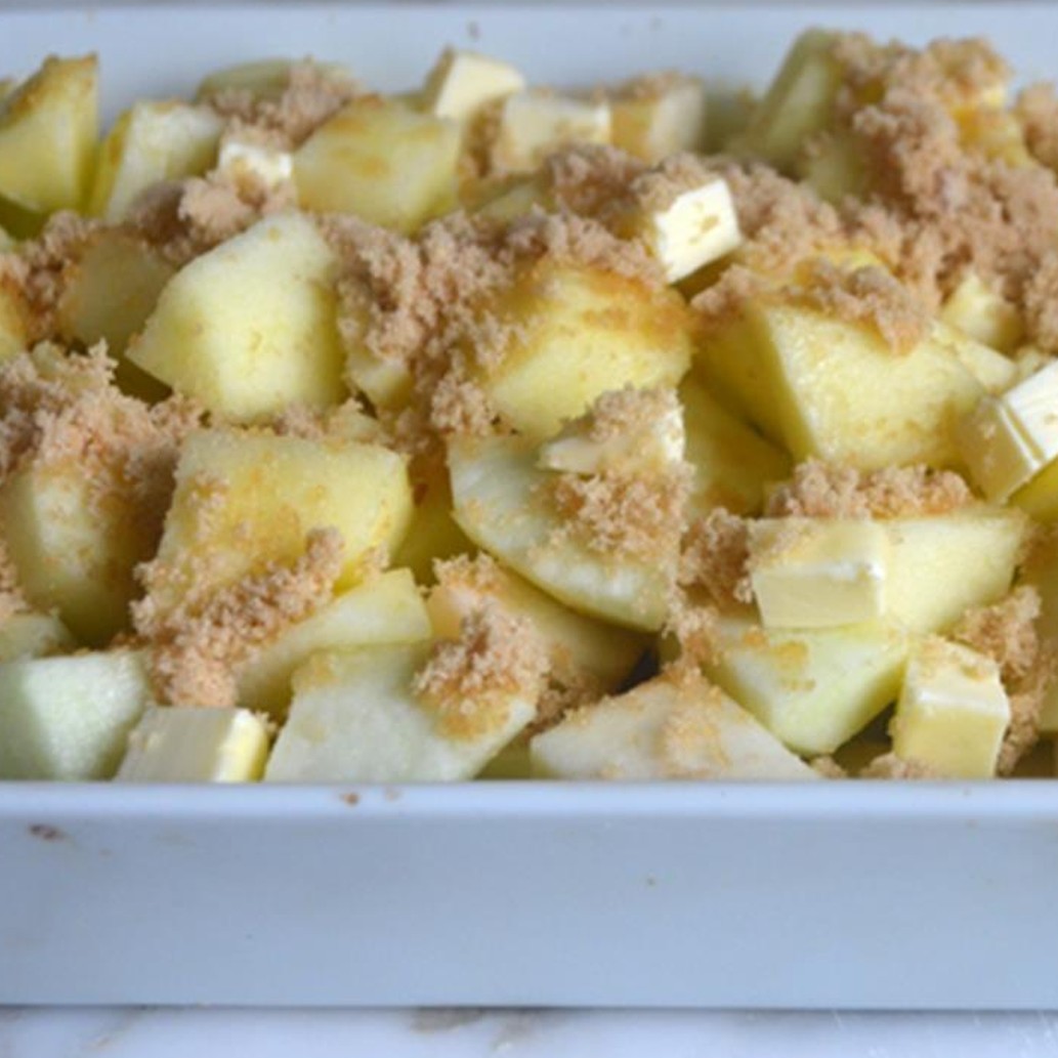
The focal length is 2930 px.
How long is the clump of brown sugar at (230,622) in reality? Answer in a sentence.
The longest side of the clump of brown sugar at (230,622) is approximately 27 mm.
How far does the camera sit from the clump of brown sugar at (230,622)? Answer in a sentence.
From the lens, the clump of brown sugar at (230,622) is about 342 mm away.
